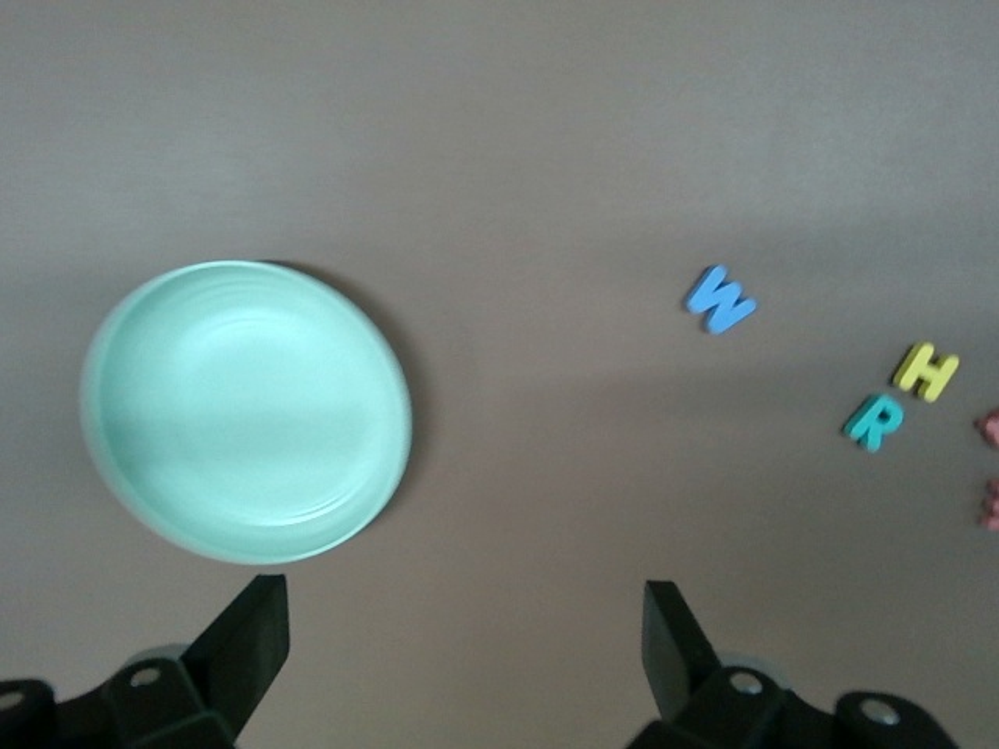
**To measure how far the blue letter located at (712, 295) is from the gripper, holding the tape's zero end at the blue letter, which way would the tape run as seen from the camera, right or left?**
Left.

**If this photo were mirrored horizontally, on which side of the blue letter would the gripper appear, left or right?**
Right.

